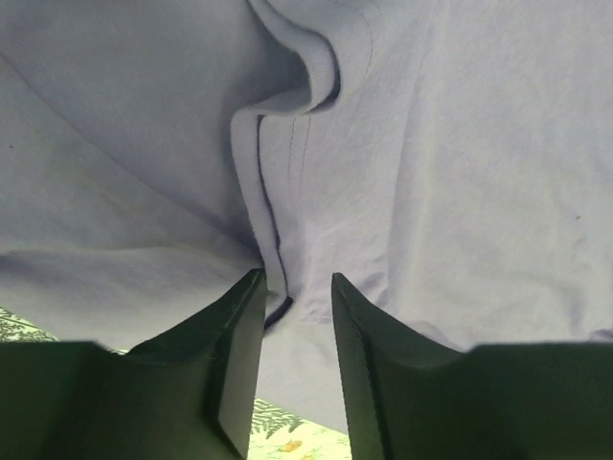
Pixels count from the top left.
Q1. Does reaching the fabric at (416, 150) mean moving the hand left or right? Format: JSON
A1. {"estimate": "right"}

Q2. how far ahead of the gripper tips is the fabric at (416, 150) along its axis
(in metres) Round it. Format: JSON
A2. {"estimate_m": 0.06}

